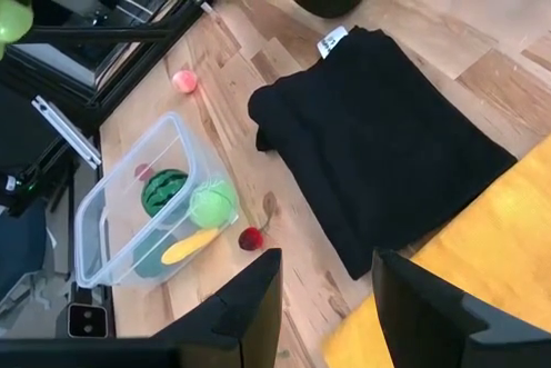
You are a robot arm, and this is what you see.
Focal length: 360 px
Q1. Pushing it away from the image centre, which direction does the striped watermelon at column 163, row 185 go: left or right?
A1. Left.

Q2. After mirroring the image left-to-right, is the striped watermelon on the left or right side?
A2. Right.

